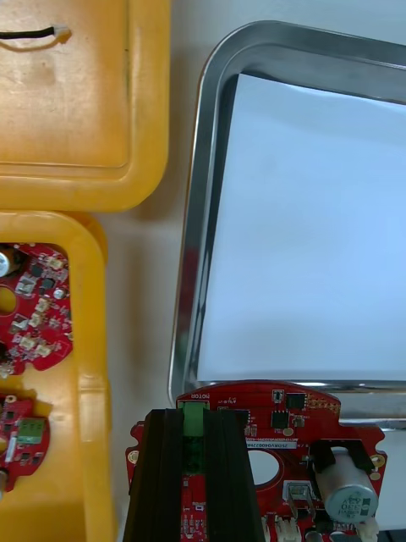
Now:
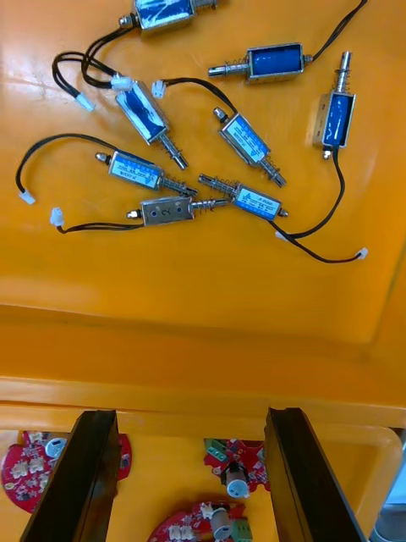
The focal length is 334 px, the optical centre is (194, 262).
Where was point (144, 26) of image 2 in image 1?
out of view
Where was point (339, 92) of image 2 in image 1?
out of view
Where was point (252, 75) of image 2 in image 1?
out of view
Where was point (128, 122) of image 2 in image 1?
out of view
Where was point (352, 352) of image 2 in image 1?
[88, 169]
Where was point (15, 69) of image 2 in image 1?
out of view
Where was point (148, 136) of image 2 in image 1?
out of view
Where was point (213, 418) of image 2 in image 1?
out of view
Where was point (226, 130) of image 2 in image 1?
out of view
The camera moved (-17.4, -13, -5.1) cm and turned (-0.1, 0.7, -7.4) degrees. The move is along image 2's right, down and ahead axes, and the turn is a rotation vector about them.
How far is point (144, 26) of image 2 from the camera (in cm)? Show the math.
Match in image 1: out of view, so can't triangulate
Estimated depth ≈ 16.8 cm
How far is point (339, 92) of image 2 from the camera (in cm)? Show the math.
Match in image 1: out of view, so can't triangulate
Estimated depth ≈ 18.9 cm
